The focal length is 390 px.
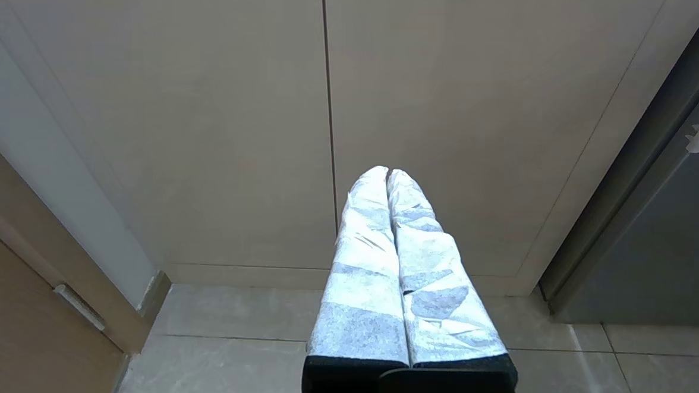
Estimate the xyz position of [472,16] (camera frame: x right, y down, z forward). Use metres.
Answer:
(0.168, -0.247, 0.535)

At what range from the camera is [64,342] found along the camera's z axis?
0.728 metres

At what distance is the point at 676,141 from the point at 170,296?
1171mm

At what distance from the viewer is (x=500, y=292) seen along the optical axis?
3.498ft

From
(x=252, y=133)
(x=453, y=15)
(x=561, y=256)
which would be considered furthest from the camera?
(x=561, y=256)

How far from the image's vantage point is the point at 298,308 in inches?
41.30

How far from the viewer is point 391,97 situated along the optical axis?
0.634 metres

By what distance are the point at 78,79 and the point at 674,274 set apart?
1214 millimetres

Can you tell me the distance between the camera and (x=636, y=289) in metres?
0.881

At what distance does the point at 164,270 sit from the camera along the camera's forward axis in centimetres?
105.4

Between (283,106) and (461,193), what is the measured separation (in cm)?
39.3

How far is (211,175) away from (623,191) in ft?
2.600

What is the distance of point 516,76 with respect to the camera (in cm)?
59.9

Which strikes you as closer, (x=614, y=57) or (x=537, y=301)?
(x=614, y=57)

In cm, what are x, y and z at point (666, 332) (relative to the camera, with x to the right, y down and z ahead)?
(83.3, 35.7, 100.3)

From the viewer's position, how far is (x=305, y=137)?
70.0cm

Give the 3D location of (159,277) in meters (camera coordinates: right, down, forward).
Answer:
(-0.513, 0.219, 1.047)

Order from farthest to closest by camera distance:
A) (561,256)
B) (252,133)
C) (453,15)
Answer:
(561,256) → (252,133) → (453,15)

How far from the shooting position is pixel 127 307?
911mm

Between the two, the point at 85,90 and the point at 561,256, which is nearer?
the point at 85,90

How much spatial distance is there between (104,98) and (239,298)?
0.620 metres

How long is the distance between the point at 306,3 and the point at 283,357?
780 mm
